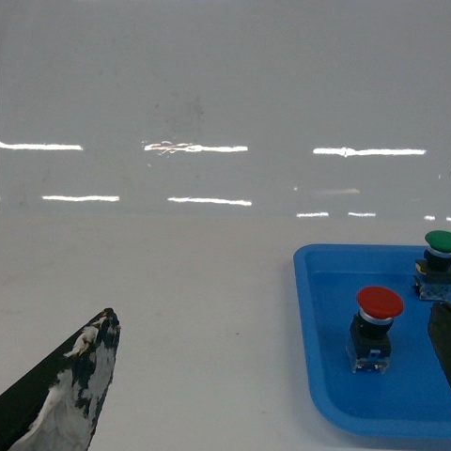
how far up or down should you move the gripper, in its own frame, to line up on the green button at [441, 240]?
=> down by 15 cm
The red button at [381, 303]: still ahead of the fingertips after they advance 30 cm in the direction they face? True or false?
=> false
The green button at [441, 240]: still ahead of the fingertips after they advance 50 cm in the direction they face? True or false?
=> false
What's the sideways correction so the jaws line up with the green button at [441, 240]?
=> right by 21 cm
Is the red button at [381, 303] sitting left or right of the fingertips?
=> right
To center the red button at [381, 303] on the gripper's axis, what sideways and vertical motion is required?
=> right by 11 cm, down by 14 cm
